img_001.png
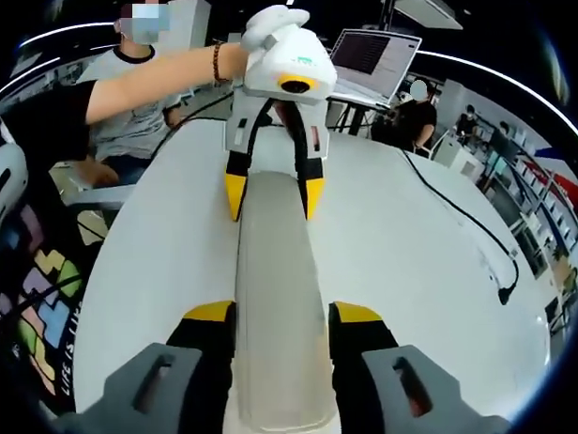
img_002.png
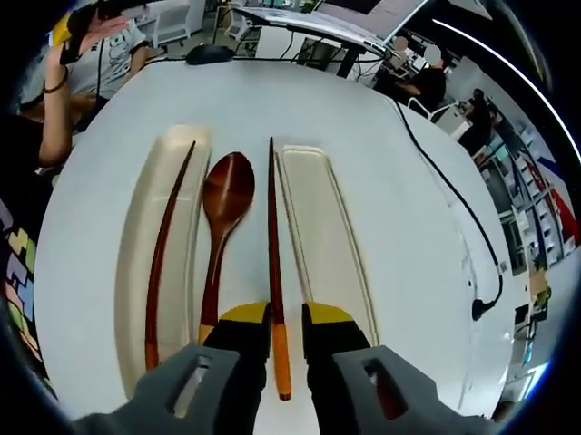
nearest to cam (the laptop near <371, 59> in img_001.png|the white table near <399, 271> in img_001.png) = the white table
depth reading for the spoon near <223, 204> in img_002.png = 13.1 centimeters
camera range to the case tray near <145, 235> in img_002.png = 11.5 centimeters
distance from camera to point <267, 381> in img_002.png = 9.5 centimeters
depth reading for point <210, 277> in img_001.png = 15.4 centimeters
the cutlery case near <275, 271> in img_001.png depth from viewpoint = 11.5 centimeters
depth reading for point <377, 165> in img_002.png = 22.0 centimeters
